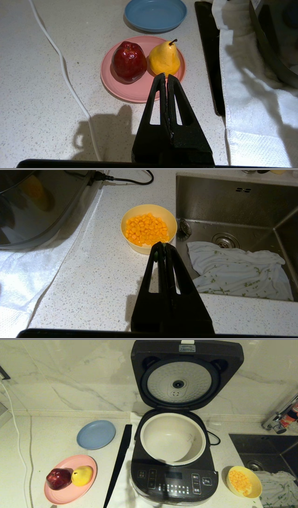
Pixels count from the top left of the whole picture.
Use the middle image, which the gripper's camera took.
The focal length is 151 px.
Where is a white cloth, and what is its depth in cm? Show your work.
Position in the image: (237, 270)
Endpoints: (192, 266), (286, 275)
Span in the image = sqrt((286 - 192)^2 + (275 - 266)^2) = 94 px
Actual span: about 36.4 cm
Depth = focal length * actual span / span in the image = 151 * 36.4 / 94 = 58.5 cm
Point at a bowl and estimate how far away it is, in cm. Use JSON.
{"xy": [149, 228], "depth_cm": 33.9}
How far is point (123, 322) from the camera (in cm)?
29.3
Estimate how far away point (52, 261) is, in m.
0.351
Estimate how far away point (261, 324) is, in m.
0.277
